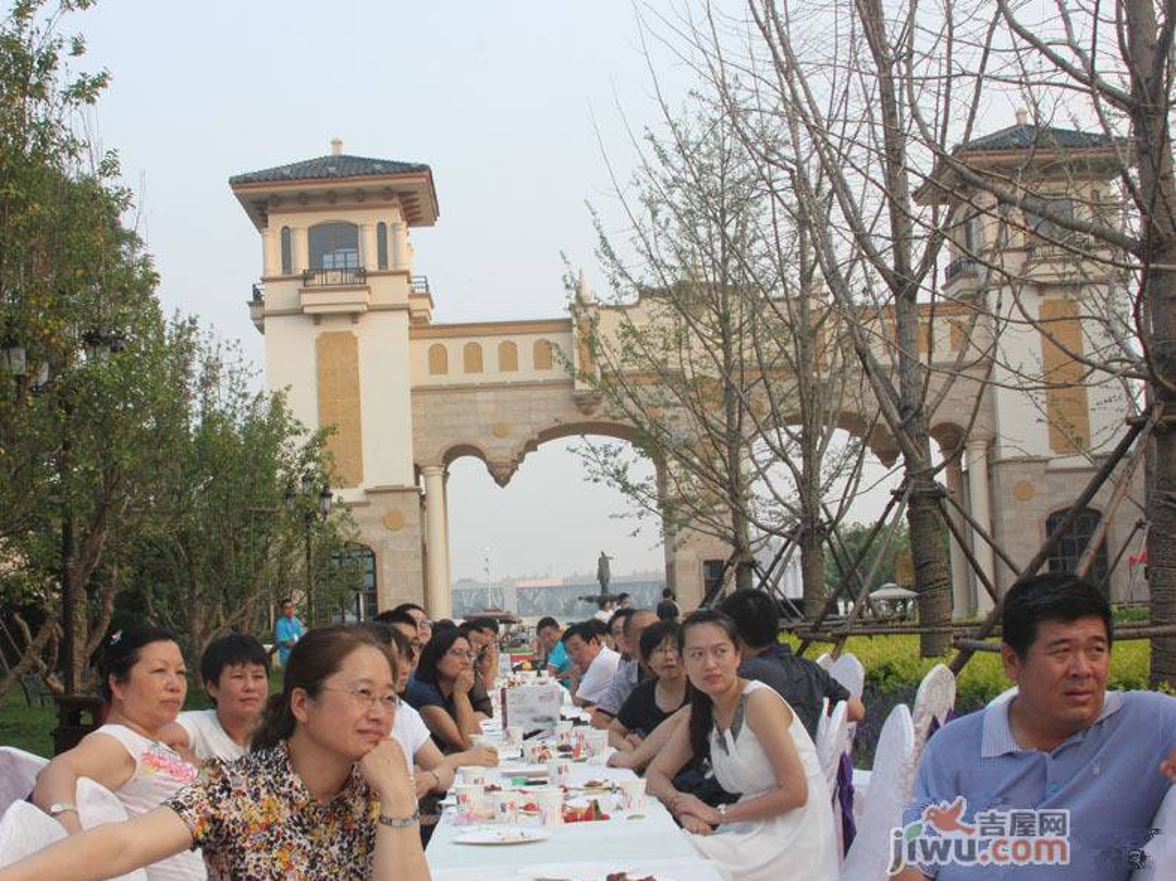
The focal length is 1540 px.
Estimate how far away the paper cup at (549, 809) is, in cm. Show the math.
Endpoints: (549, 786), (549, 827)
Actual span ~ 13.6 cm
Span in the image = 827 - 786 = 41 px
Distance from the camera = focal length * actual span / span in the image = 1540 * 13.6 / 41 = 510.8 cm
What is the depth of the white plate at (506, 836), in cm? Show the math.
Endpoints: (454, 836), (548, 836)
Actual span ~ 29.1 cm
Span in the image = 548 - 454 = 94 px
Distance from the camera = focal length * actual span / span in the image = 1540 * 29.1 / 94 = 476.7 cm
